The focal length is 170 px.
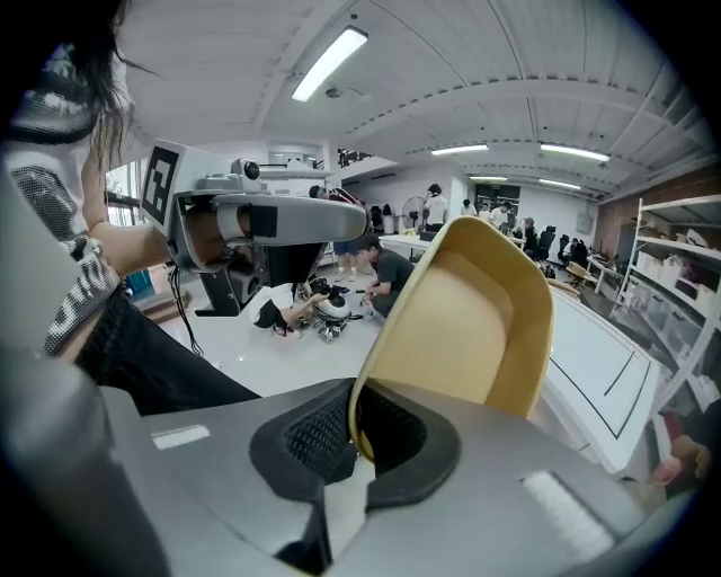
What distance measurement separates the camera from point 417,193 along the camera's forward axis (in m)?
5.218

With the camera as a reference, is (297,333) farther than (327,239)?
Yes

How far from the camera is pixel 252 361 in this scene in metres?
1.266

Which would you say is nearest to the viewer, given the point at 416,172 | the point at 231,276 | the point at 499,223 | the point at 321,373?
the point at 231,276

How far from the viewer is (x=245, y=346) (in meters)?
1.414

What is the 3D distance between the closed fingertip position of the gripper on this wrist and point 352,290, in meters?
2.377

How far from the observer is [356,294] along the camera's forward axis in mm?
2343

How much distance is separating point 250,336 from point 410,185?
20.435 feet

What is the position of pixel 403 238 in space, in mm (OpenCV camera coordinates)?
(526, -636, 1988)

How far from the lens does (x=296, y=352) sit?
137.4 centimetres

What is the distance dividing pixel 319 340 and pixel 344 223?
1.532 metres

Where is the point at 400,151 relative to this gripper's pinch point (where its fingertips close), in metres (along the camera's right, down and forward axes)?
(1.102, -3.880, 3.749)

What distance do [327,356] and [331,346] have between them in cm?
11.5

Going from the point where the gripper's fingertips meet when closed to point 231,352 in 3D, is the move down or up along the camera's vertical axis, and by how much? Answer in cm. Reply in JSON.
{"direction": "down", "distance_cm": 53.5}

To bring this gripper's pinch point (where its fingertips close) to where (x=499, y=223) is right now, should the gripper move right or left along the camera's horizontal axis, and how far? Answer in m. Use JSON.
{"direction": "right", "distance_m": 3.565}

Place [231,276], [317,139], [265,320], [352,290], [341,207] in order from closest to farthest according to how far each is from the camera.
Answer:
[341,207] < [231,276] < [265,320] < [352,290] < [317,139]

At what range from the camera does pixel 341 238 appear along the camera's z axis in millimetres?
106

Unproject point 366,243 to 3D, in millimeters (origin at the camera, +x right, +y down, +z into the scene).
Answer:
(54, -419, 1495)

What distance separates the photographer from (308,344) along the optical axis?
57.74 inches

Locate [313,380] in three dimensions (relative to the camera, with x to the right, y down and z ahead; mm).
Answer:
(-344, 658, 1141)

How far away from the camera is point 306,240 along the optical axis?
0.102 meters

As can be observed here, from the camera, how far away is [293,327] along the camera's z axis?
1.635m

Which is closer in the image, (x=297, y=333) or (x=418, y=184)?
(x=297, y=333)

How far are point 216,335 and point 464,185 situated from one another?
292.91 inches

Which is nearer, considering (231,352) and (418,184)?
(231,352)

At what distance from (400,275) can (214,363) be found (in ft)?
6.143

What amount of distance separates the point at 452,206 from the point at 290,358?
234.33 inches
